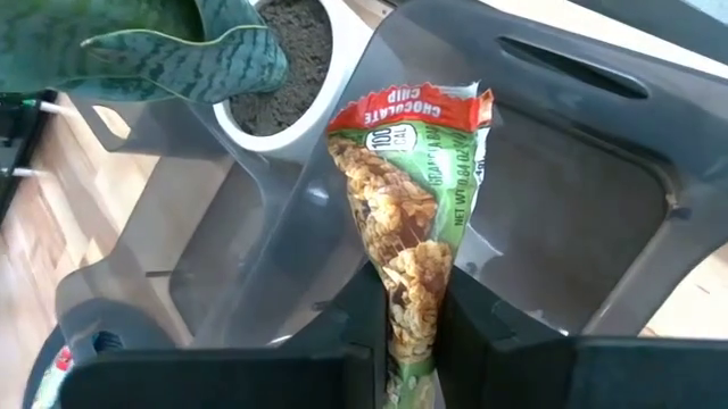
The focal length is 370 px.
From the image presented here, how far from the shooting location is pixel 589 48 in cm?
11.7

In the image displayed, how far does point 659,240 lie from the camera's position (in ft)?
0.538

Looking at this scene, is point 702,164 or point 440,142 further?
point 702,164

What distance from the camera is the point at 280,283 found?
0.194m

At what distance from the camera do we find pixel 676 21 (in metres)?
0.172

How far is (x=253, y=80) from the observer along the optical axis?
0.574 ft

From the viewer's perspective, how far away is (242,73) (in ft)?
0.541

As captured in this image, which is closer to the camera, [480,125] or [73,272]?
[480,125]

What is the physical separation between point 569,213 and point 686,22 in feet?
0.335

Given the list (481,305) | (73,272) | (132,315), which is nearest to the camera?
(481,305)

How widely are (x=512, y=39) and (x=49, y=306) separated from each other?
581mm

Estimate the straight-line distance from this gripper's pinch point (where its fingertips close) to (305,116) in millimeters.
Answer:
103

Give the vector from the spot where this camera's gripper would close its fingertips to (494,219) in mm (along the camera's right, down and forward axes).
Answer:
(57, -10, 92)

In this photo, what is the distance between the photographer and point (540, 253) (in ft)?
0.618

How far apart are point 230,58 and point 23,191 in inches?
22.93

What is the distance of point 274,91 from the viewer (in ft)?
0.644

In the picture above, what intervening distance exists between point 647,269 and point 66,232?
576 millimetres

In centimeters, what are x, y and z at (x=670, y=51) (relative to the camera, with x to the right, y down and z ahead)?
(14.0, -7.2, 17.1)

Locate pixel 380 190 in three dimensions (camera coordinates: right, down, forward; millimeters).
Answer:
(2, -3, 82)

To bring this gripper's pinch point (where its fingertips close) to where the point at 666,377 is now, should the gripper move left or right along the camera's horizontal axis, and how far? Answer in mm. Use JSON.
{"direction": "right", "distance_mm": 18}

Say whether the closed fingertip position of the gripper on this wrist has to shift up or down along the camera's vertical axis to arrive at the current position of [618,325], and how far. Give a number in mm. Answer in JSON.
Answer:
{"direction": "down", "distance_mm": 37}

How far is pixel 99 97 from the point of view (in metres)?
0.138

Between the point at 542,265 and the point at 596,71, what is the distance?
0.100 m

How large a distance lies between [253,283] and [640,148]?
188 mm

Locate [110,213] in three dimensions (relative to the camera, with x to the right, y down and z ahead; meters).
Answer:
(-0.287, 0.009, 0.404)

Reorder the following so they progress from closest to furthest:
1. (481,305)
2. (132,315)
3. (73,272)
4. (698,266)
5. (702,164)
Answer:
(481,305), (702,164), (698,266), (132,315), (73,272)

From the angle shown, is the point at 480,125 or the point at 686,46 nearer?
the point at 480,125
